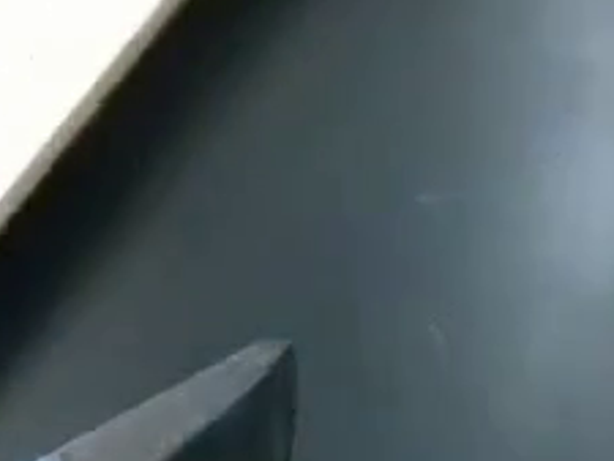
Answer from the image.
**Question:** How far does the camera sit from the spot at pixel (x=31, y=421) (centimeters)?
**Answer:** about 35.0 cm

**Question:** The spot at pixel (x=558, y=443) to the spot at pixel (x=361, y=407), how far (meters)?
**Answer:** about 0.070 m

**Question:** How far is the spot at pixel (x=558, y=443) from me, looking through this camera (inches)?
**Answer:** about 11.5 in

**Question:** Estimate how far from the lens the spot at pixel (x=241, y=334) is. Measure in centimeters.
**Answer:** about 33.5 cm

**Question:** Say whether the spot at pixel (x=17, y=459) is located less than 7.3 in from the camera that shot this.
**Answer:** no

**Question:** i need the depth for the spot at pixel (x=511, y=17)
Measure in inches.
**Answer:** about 13.2 in

